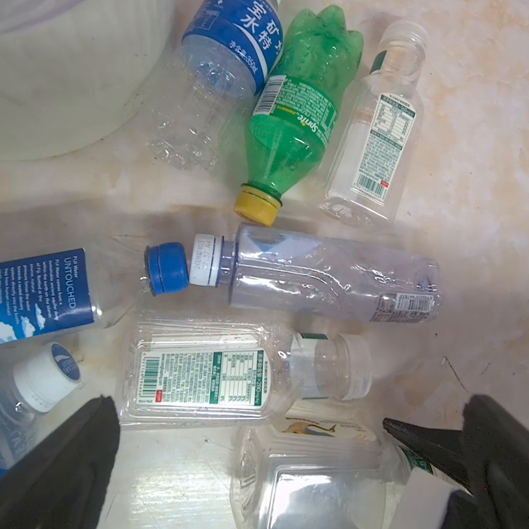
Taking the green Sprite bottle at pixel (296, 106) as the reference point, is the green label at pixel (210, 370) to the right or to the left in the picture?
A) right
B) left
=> B
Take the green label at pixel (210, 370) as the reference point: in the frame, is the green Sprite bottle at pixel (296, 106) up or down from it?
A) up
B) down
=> A
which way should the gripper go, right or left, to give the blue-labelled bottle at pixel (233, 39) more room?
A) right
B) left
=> A
